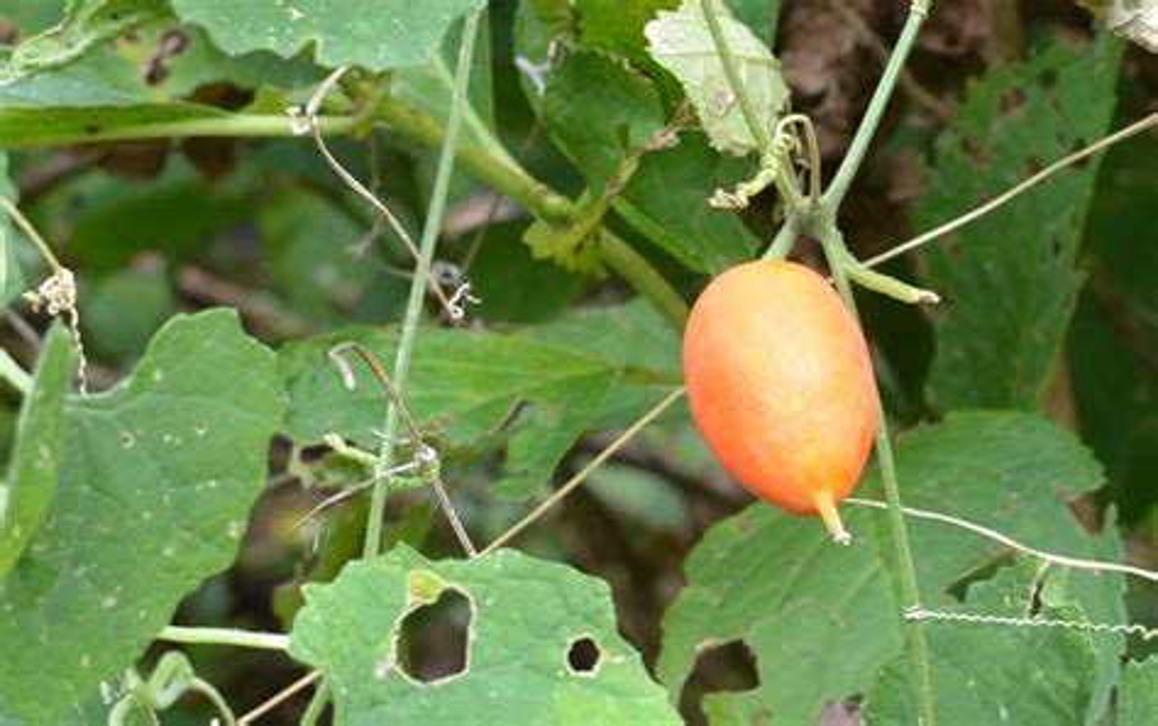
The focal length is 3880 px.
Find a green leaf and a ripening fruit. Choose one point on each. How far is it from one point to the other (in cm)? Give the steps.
Green leaf: at (853, 590), depth ≈ 91.2 cm
Ripening fruit: at (782, 385), depth ≈ 75.3 cm
Offset across the image ≈ 5.5 cm
Depth offset = 91.2 − 75.3 = 15.9 cm
Straight-line distance = √(offset across the image² + depth offset²) = √(5.5² + 15.9²) = 16.8 cm
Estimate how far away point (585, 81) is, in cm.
91.9
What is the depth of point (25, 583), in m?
0.780
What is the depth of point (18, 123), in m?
0.911
